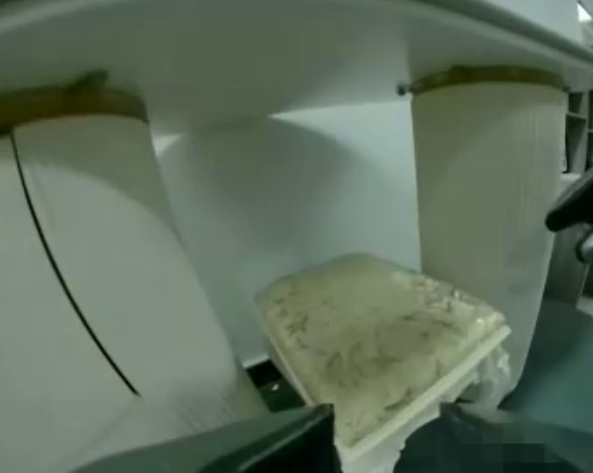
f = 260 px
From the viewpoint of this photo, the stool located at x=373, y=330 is 0.278 metres away.
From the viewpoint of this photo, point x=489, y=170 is 0.312 metres away.
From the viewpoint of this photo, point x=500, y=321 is 0.232 metres away.
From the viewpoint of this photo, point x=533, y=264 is 0.329 metres away.
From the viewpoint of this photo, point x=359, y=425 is 0.188 metres away.
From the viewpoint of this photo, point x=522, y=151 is 0.281 metres away.
